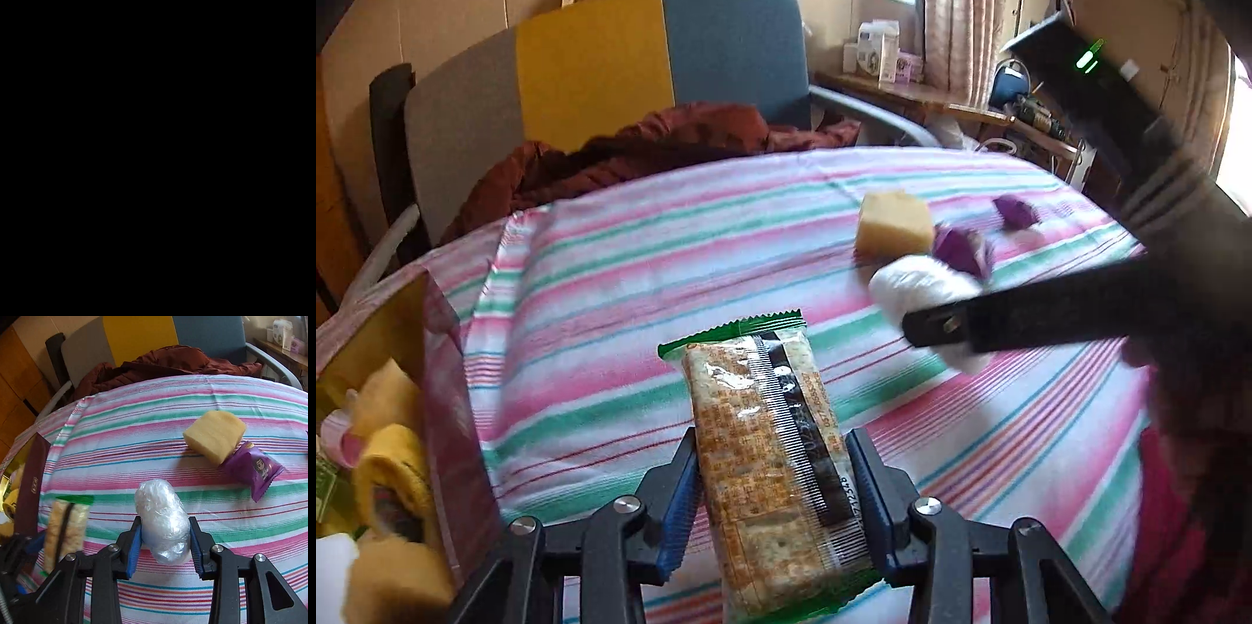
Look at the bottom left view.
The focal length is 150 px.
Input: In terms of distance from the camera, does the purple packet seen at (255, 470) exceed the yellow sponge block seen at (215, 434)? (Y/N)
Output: N.
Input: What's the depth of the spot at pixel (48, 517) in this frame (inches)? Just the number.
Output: 7.3
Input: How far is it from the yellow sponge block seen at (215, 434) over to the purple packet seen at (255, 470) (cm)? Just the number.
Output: 5.6
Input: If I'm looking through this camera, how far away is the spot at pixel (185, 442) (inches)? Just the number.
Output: 7.4
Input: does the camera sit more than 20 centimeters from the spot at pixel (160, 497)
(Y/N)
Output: N.
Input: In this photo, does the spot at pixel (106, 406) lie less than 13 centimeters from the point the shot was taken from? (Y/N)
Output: N.
